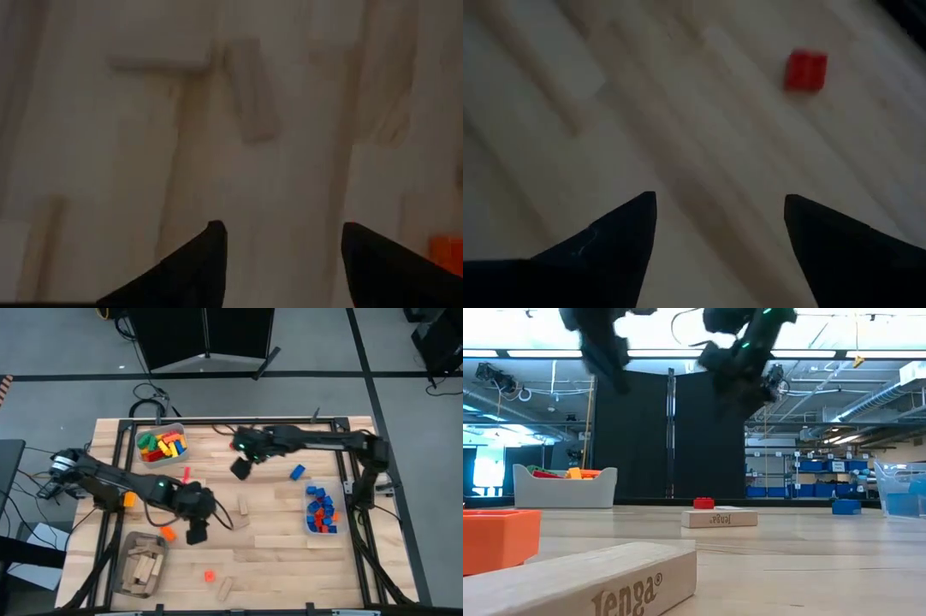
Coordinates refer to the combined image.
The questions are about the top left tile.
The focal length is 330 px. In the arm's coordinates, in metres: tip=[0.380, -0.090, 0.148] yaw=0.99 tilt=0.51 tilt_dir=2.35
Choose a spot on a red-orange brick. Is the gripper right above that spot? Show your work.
Red-orange brick: pixel (457, 256)
Where the gripper would land: (251, 236)
Error right in the picture ≈ 0.154 m
Error up in the picture ≈ -0.015 m
Picture right, in the arm's axes = (cos(yaw), sin(yaw)) = (cos(0.99), sin(0.99)) = (0.549, 0.836)
Picture up, in the arm's axes = (-sin(yaw), cos(yaw)) = (-0.836, 0.549)
Move = error right × picture right + error up × picture up = 0.154 × (0.549, 0.836) + (-0.015) × (-0.836, 0.549) = (0.097, 0.121) m
New position = tip + move = (0.380, -0.090) + (0.097, 0.121) = (0.477, 0.031) m
Length of the move = √(0.097² + 0.121²) = 0.155 m
Lined up (within 0.02 m)? 0.155 ≥ 0.02, so no
